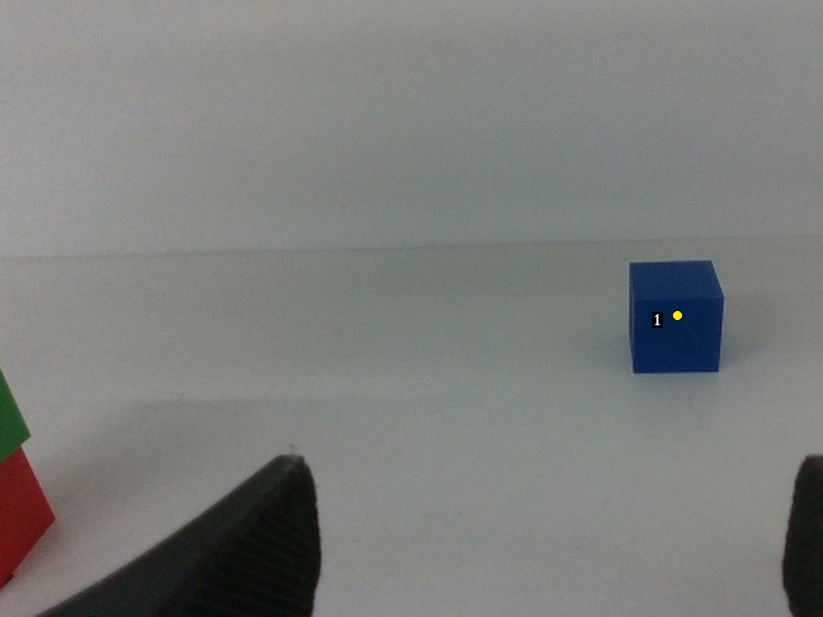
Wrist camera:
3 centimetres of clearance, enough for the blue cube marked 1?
No.
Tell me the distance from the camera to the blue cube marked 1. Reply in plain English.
Seen from the camera, the blue cube marked 1 lies at a depth of 43.4 centimetres.
